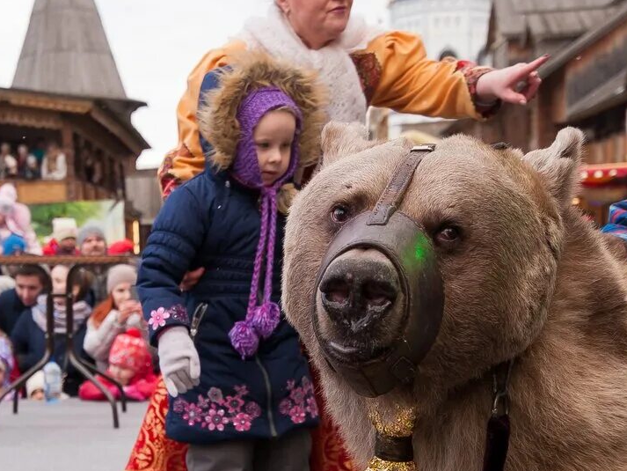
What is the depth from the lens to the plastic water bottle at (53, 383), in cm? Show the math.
Edges: (51, 361), (54, 400)
True size across the line of sight ≈ 30.0 cm
Size in the image = √((54 - 51)² + (400 - 361)²) = 39 px
Focal length ≈ 1050 px
Depth = focal length · true size / size in the image = 1050 · 30.0 / 39 = 807.7 cm
